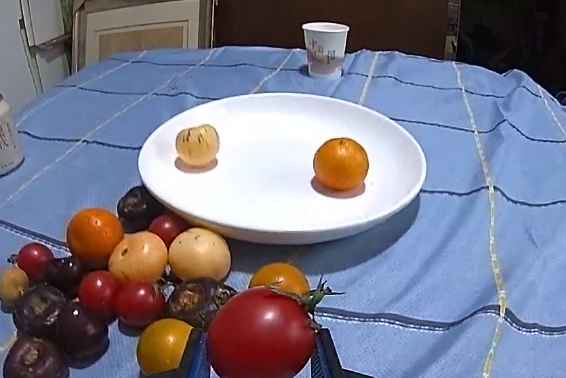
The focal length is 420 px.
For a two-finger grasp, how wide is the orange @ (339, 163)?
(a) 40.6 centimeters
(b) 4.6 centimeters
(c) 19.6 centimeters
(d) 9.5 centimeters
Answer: b
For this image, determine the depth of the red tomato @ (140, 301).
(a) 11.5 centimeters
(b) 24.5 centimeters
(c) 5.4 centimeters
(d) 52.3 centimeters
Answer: b
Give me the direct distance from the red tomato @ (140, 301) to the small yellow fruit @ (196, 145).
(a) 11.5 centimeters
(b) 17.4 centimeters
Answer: b
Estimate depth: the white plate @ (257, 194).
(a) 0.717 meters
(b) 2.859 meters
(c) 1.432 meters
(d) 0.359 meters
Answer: d
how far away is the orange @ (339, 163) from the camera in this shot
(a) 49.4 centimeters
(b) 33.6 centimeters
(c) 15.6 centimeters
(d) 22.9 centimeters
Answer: b
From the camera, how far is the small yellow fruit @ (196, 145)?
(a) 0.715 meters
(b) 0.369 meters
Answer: b
